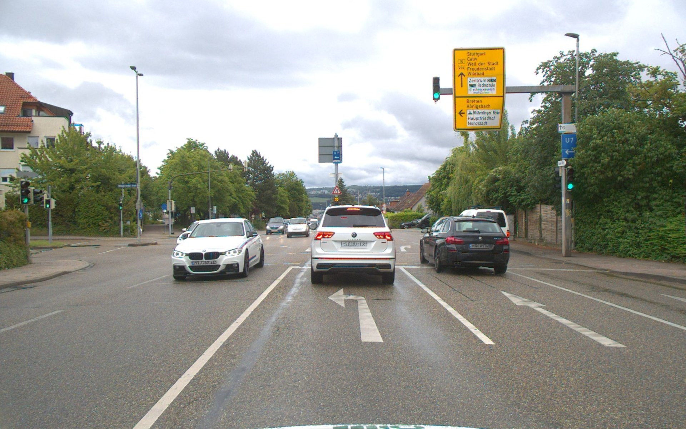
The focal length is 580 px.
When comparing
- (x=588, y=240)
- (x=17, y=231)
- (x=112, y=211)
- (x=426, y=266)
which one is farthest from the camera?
(x=112, y=211)

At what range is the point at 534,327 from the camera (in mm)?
7809

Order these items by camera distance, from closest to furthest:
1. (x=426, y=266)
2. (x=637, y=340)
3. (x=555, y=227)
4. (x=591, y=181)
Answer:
(x=637, y=340)
(x=426, y=266)
(x=591, y=181)
(x=555, y=227)

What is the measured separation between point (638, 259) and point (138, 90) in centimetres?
2957

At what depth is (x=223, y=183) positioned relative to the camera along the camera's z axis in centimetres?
7769

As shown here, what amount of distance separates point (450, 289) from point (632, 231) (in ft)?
39.1

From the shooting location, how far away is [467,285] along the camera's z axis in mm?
12297

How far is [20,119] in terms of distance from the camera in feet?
172

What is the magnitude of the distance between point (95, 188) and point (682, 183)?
41.8m

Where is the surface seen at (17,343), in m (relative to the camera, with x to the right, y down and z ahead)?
(-4.15, 1.57, 7.22)

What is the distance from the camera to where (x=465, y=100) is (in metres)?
21.9

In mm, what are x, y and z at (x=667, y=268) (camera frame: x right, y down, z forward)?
(9067, 1559, 16407)

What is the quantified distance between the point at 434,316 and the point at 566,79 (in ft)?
63.3

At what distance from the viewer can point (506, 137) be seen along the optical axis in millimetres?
36098

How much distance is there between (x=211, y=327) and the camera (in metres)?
7.74

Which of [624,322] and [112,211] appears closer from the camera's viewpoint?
[624,322]

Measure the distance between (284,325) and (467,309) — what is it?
3127mm

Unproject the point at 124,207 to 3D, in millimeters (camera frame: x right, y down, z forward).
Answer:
(-18509, -243, 47697)

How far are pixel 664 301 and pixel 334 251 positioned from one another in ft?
20.2

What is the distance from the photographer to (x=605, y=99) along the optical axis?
2296cm

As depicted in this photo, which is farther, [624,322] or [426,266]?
[426,266]

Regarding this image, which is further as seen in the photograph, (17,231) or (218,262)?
(17,231)

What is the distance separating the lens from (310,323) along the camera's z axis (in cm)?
786
